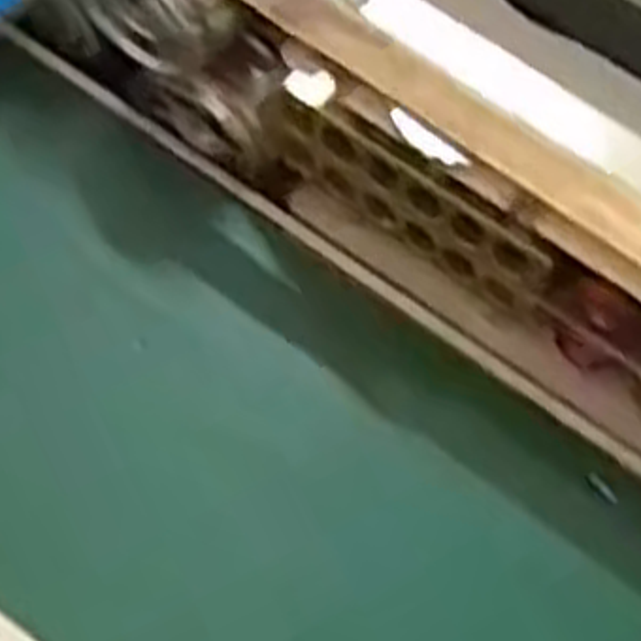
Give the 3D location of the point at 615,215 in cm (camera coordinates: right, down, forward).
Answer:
(7.1, -2.5, 34.4)

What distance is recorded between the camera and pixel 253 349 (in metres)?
0.44

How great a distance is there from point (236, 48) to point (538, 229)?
0.410ft

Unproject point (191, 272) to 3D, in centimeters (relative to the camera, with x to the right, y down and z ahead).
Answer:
(-4.0, -1.5, 44.0)

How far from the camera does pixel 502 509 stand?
422mm

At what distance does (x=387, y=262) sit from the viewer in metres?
0.45

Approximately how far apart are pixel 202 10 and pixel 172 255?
0.262 feet

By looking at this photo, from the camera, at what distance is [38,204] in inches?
17.24

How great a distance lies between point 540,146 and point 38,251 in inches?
6.56

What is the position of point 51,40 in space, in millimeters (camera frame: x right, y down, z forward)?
(-84, -88, 448)

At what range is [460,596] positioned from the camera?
42.2cm

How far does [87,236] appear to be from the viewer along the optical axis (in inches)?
17.29

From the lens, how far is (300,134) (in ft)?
1.33

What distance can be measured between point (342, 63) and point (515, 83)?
0.170 feet

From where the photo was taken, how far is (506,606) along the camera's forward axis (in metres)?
0.42

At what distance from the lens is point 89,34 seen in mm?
447

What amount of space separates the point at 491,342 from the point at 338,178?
0.07 meters
